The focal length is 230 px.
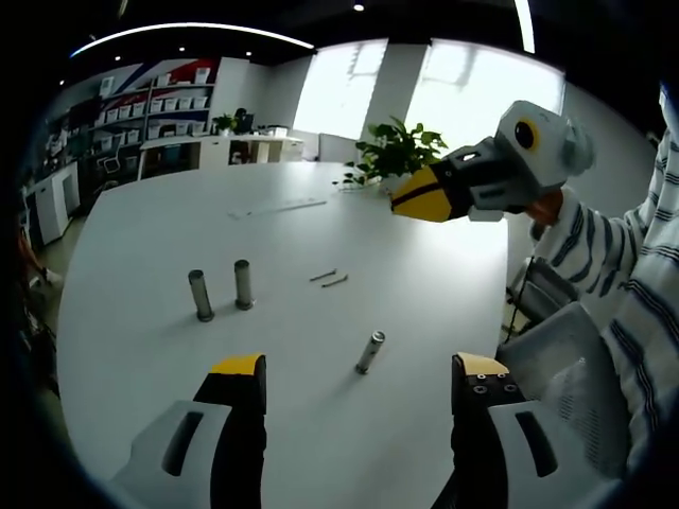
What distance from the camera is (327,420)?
6.94 inches

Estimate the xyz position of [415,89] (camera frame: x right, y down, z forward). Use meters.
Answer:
(0.738, -2.106, 2.126)

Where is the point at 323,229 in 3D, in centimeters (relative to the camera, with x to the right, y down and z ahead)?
(-7.5, -7.1, 51.5)

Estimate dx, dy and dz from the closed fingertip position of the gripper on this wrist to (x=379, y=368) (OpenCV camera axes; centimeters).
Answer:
(2.5, 6.9, 12.8)

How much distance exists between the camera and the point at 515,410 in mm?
52

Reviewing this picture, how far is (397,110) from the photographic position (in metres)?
2.37

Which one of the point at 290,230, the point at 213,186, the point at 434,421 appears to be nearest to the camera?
the point at 434,421

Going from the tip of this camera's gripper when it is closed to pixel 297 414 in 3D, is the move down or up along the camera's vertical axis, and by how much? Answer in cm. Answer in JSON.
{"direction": "down", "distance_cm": 8.9}

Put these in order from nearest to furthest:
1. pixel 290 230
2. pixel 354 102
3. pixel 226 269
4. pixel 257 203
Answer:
1. pixel 226 269
2. pixel 290 230
3. pixel 257 203
4. pixel 354 102

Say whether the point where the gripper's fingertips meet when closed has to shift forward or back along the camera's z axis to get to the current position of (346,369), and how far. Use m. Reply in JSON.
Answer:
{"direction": "forward", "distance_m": 0.118}

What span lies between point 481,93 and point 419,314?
106.97 inches

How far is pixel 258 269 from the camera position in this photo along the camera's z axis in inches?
13.34

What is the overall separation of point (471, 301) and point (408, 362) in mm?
229

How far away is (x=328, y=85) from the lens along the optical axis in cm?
294.6

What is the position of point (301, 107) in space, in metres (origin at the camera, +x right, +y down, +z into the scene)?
(-0.999, -2.839, 3.412)

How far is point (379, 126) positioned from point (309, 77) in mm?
3752

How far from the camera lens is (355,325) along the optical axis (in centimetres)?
29.6

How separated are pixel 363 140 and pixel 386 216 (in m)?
2.59

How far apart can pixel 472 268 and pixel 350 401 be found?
1.596 ft

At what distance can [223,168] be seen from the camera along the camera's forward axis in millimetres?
818

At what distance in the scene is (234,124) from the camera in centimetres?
236.6

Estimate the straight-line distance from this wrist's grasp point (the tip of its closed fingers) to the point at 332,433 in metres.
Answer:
0.12

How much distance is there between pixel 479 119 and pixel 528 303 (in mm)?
2010

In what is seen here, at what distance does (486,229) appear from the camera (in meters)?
0.99

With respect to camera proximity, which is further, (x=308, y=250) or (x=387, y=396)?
(x=308, y=250)

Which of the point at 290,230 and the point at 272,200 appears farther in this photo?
the point at 272,200

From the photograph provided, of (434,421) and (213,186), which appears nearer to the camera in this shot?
(434,421)
